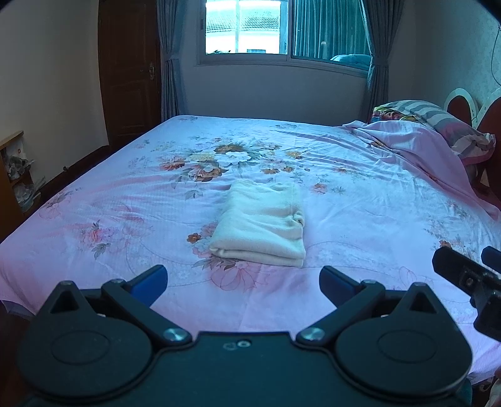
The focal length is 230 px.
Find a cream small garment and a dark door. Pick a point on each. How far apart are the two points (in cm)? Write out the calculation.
Cream small garment: at (263, 224), depth ≈ 49.7 cm
Dark door: at (128, 72), depth ≈ 197.2 cm
Offset across the image ≈ 202.4 cm
Depth offset = 197.2 - 49.7 = 147.5 cm
Straight-line distance = √(offset across the image² + depth offset²) = √(202.4² + 147.5²) = 250.4 cm
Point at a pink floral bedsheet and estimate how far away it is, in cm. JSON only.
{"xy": [359, 175], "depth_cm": 77.8}
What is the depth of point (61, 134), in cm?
181.7
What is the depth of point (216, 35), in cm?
182.9
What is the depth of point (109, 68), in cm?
196.0
